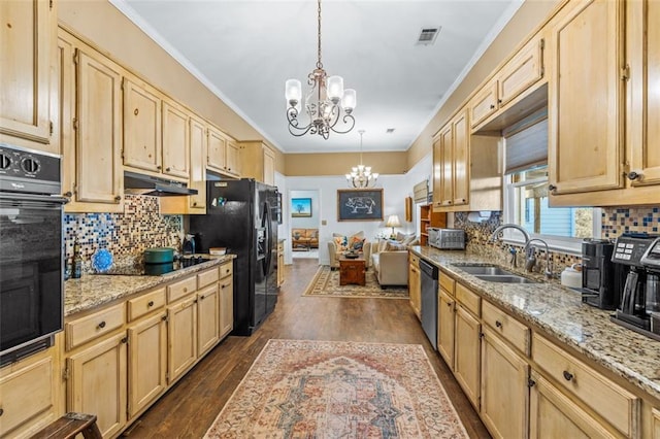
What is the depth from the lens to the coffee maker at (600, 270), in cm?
142.8
